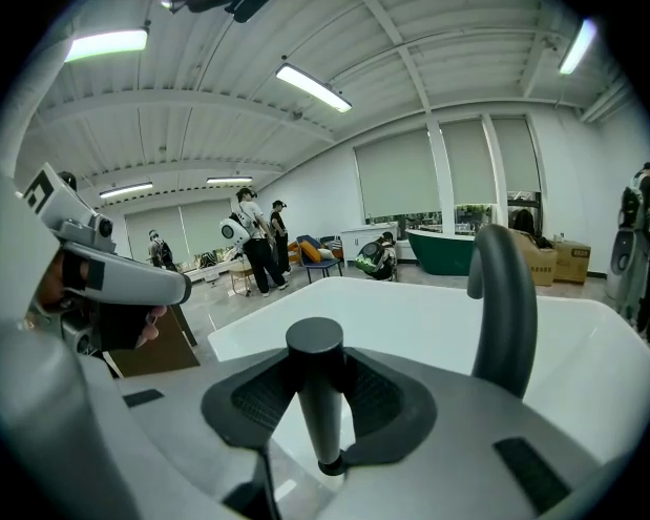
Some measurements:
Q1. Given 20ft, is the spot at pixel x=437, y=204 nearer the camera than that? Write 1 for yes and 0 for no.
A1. 1

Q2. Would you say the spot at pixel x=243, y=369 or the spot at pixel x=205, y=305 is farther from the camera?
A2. The spot at pixel x=205, y=305

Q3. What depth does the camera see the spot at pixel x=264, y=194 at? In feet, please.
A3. 17.1ft

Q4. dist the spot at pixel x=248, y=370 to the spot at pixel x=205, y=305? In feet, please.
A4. 10.4ft

